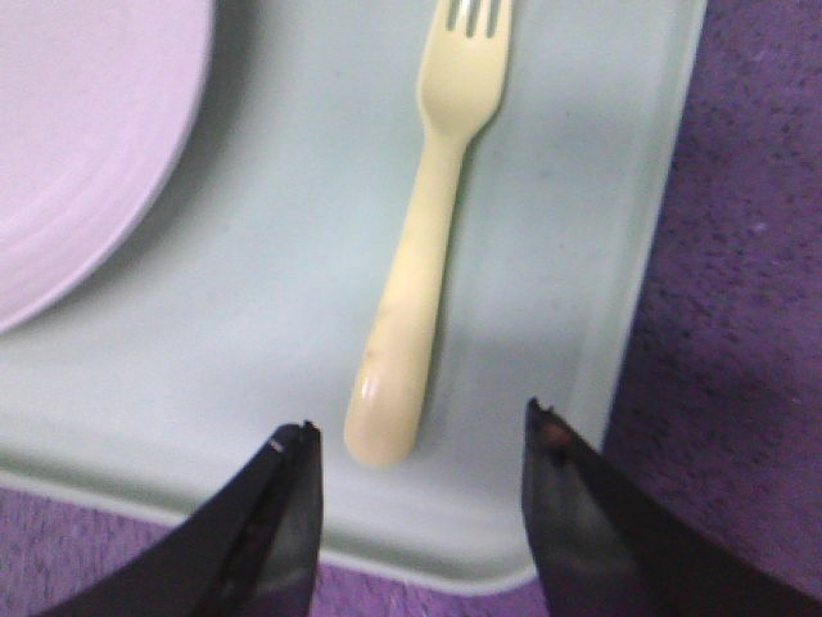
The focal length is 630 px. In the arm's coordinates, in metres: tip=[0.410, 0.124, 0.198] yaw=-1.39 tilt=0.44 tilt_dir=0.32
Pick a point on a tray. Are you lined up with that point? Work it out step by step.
Tray: pixel (218, 330)
Where the gripper would land: (439, 414)
Offset right in the picture ≈ -0.070 m
Offset up in the picture ≈ 0.029 m
Picture right, in the arm's axes = (cos(yaw), sin(yaw)) = (cos(-1.39), sin(-1.39)) = (0.180, -0.984)
Picture up, in the arm's axes = (-sin(yaw), cos(yaw)) = (0.984, 0.180)
Move = offset right * picture right + offset up * picture up = -0.070 * (0.180, -0.984) + 0.029 * (0.984, 0.180) = (0.016, 0.074) m
New position = tip + move = (0.410, 0.124) + (0.016, 0.074) = (0.426, 0.198) m
Distance to move = sqrt(0.016^2 + 0.074^2) = 0.076 m
Lined up (within 0.02 m)? 0.076 >= 0.02, so no
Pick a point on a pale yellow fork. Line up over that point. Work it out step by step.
Pale yellow fork: pixel (460, 80)
Where the gripper would land: (439, 414)
Offset right in the picture ≈ 0.010 m
Offset up in the picture ≈ 0.106 m
Picture right, in the arm's axes = (cos(yaw), sin(yaw)) = (cos(-1.39), sin(-1.39)) = (0.180, -0.984)
Picture up, in the arm's axes = (-sin(yaw), cos(yaw)) = (0.984, 0.180)
Move = offset right * picture right + offset up * picture up = 0.010 * (0.180, -0.984) + 0.106 * (0.984, 0.180) = (0.106, 0.009) m
New position = tip + move = (0.410, 0.124) + (0.106, 0.009) = (0.516, 0.133) m
Distance to move = sqrt(0.106^2 + 0.009^2) = 0.106 m
Lined up already (within 0.02 m)? 0.106 >= 0.02, so no
